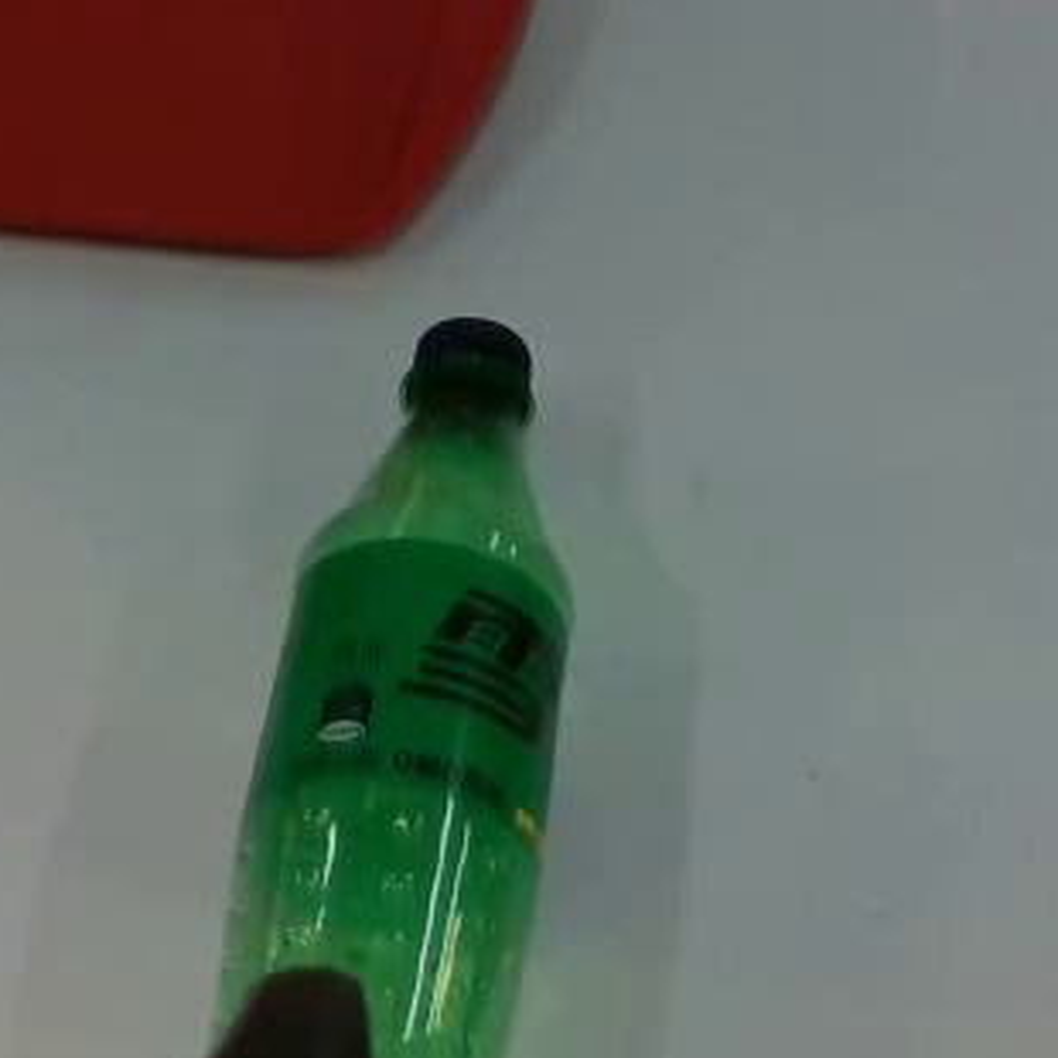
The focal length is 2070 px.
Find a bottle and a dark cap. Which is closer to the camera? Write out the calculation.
Bottle: at (404, 769), depth ≈ 39.2 cm
Dark cap: at (479, 360), depth ≈ 48.3 cm
Depths: 39.2 < 48.3
Answer: bottle
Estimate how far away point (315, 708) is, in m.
0.41
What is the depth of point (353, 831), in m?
0.39
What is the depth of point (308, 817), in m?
0.39
